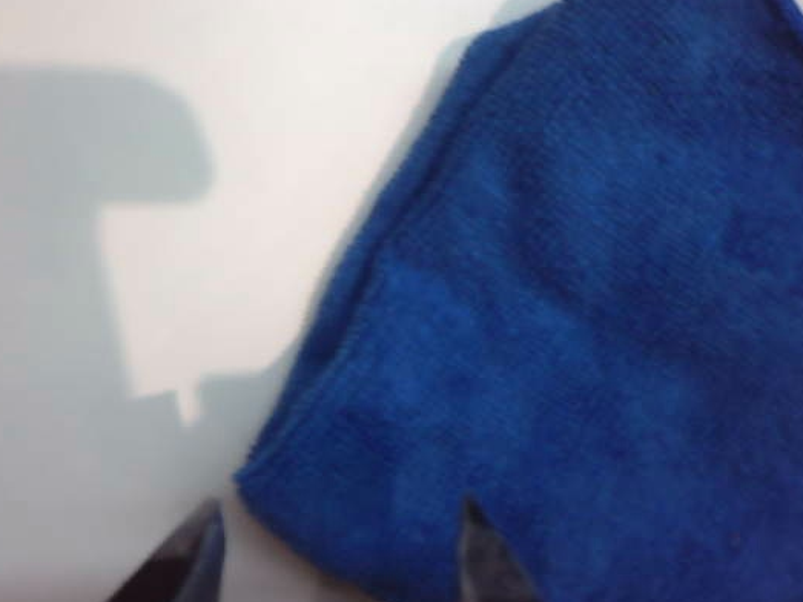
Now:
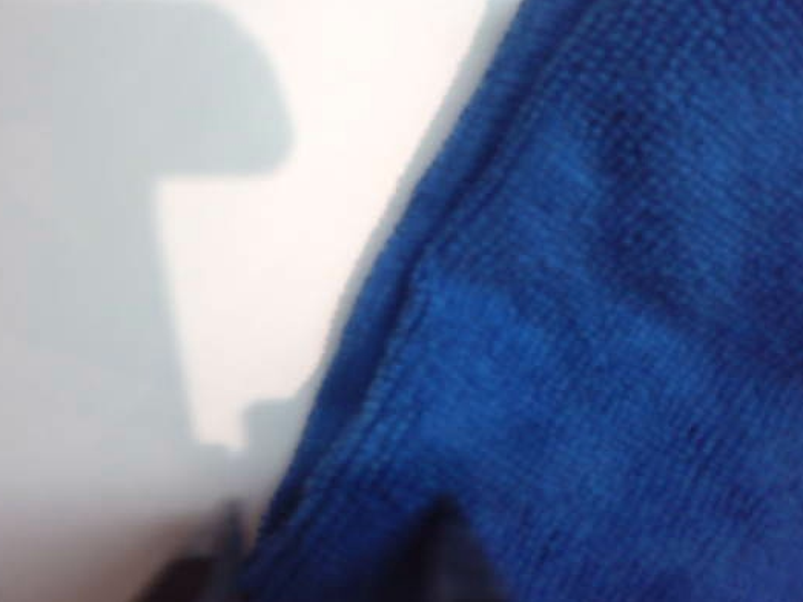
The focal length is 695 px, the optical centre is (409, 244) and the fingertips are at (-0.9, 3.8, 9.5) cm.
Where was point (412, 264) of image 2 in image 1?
[374, 253]
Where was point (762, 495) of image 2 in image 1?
[633, 441]
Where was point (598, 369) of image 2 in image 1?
[510, 338]
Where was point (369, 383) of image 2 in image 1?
[341, 336]
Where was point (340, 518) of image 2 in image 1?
[318, 432]
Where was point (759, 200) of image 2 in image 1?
[621, 215]
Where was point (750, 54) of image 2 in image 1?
[609, 111]
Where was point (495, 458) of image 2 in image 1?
[435, 400]
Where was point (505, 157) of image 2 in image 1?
[443, 176]
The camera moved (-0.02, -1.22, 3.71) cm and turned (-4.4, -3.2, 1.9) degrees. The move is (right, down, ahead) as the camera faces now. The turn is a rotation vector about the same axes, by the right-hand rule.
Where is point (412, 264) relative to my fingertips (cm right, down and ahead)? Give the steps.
Same point in image 1: (374, 253)
Lens distortion: small
Corrected for the turn = (374, 253) rotated by (4.4, 3.2, -1.9) degrees = (412, 200)
Parallax in y = 200 - 264 = -64 px
Pixels from centre = 200 - 244 = -44 px
Depth = (focal length * move down - pixels from centre * move ahead) / parallax = (695 * (-1.22) - (-44) * 3.71) / (-64) = (-847.9 - (-163.24)) / (-64) = -684.66 / (-64) = 10.7 cm
Right of the camera = (x - centre x) * depth / focal length = (412 - 409) * 10.7 / 695 = 0.0 cm
Down from the camera = (y - centre y) * depth / focal length = (264 - 244) * 10.7 / 695 = 0.3 cm
From the fingertips = (right, down, depth) - fingertips = (0.0, 0.3, 10.7) - (-0.9, 3.8, 9.5) = (0.9, -3.5, 1.2) cm
Would closing now pinch that exact spot? no
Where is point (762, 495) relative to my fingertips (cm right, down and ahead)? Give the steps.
Same point in image 1: (633, 441)
Lens distortion: small
Corrected for the turn = (633, 441) rotated by (4.4, 3.2, -1.9) degrees = (678, 380)
Parallax in y = 380 - 495 = -115 px
Pixels from centre = 380 - 244 = 136 px
Depth = (focal length * move down - pixels from centre * move ahead) / parallax = (695 * (-1.22) - 136 * 3.71) / (-115) = (-847.9 - 504.56) / (-115) = -1352.46 / (-115) = 11.8 cm
Right of the camera = (x - centre x) * depth / focal length = (762 - 409) * 11.8 / 695 = 6.0 cm
Down from the camera = (y - centre y) * depth / focal length = (495 - 244) * 11.8 / 695 = 4.3 cm
From the fingertips = (right, down, depth) - fingertips = (6.0, 4.3, 11.8) - (-0.9, 3.8, 9.5) = (6.9, 0.5, 2.3) cm
Would closing now pinch that exact spot? no
